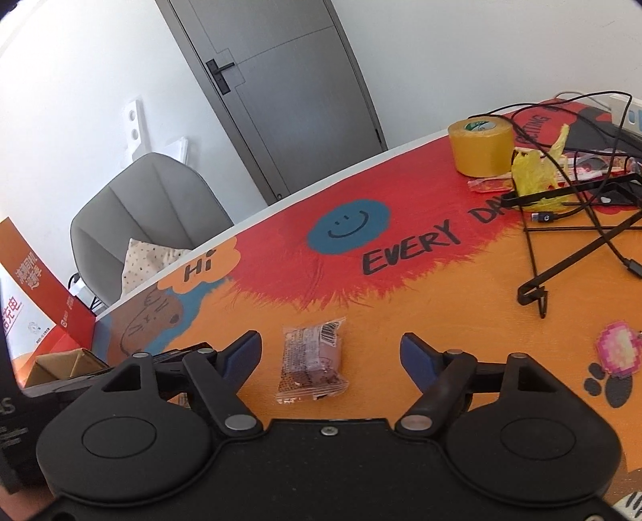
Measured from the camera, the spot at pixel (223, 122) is 152.5 cm away.
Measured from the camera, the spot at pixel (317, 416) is 18.4 cm away.
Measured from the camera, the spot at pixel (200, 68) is 129.5 cm away.
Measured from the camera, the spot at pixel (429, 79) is 94.4 cm away.
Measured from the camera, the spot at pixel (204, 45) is 122.2 cm away.
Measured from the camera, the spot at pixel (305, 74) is 147.7 cm away.
